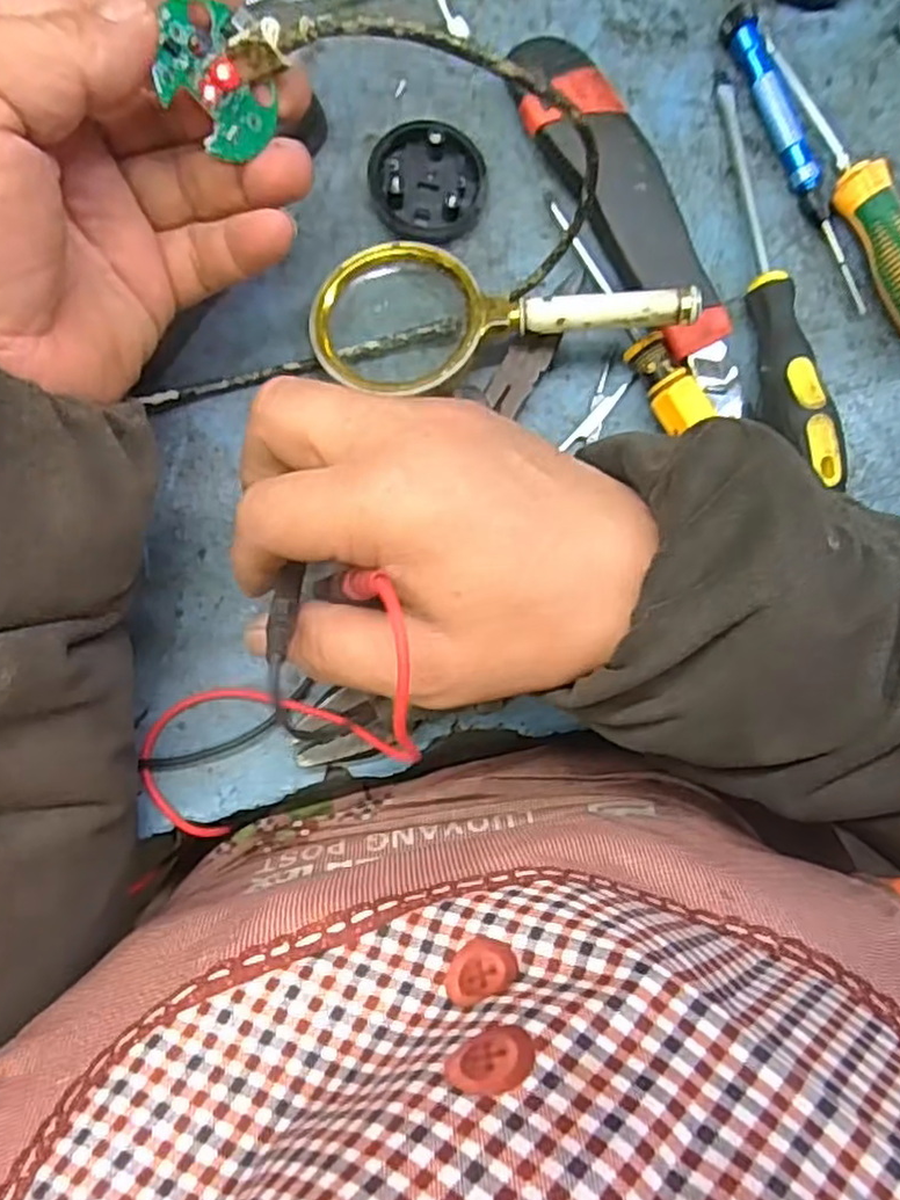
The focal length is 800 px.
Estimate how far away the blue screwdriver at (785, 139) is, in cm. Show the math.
Edge pixels: (731, 9), (861, 314)
Real size across the view ≈ 14.5 cm
Apparent size = √((861 - 731)² + (314 - 9)²) = 332 px
Distance = focal length × real size / apparent size = 800 × 14.5 / 332 = 34.9 cm
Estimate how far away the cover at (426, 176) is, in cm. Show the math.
Edge pixels: (426, 120), (426, 243)
Real size across the view ≈ 5.1 cm
Apparent size = 243 - 120 = 123 px
Distance = focal length × real size / apparent size = 800 × 5.1 / 123 = 33.2 cm
